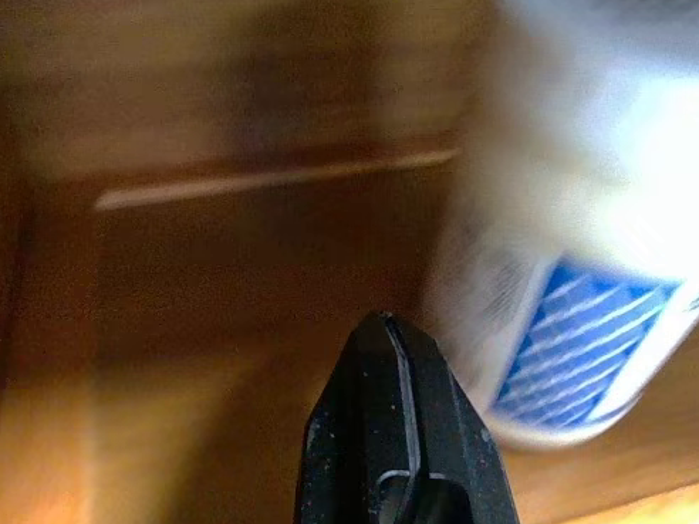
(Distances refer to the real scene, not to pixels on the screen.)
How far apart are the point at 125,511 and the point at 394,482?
8.1 cm

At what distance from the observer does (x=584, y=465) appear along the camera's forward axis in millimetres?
130

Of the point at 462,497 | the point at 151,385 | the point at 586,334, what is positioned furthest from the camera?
the point at 151,385

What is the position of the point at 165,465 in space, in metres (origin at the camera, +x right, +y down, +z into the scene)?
(-0.043, 0.048, 0.128)

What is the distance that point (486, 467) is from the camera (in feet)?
0.242

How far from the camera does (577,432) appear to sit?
12.5 centimetres

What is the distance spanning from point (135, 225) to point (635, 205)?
0.155 m

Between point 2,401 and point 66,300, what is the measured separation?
0.036m

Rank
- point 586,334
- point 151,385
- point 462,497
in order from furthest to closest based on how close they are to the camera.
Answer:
1. point 151,385
2. point 586,334
3. point 462,497

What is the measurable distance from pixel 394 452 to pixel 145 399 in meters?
0.091

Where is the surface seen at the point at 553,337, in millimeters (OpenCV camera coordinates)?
(39, 14, 105)

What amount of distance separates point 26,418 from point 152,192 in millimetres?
89

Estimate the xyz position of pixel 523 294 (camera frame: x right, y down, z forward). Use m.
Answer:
(0.032, 0.006, 0.103)

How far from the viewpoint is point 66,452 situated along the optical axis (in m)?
0.130

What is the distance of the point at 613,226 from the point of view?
0.289 feet

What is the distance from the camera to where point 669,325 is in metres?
0.101

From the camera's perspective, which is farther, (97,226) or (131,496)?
(97,226)

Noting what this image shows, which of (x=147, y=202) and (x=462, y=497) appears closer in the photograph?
(x=462, y=497)

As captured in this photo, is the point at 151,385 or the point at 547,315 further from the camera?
the point at 151,385

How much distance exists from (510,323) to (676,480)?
64 millimetres

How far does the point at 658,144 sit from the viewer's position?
7.8cm

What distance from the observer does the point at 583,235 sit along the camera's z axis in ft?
0.298

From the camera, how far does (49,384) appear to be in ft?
0.472
